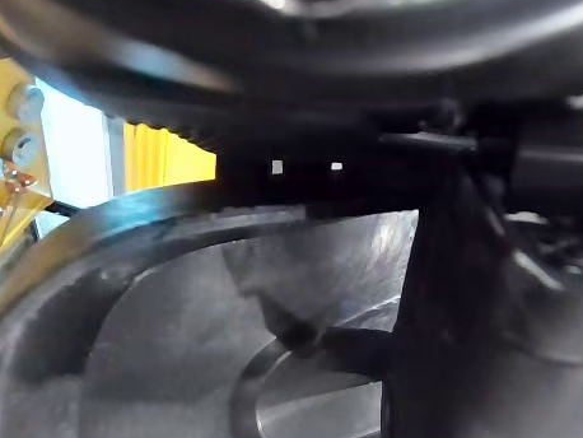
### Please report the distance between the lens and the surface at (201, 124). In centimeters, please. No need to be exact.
7 centimeters

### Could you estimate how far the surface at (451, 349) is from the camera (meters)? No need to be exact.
0.07 meters

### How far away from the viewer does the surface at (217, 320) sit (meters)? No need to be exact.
0.11 meters

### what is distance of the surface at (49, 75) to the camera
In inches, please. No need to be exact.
3 inches

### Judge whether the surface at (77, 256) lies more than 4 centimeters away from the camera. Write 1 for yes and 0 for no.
1

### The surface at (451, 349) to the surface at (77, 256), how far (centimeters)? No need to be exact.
8 centimeters

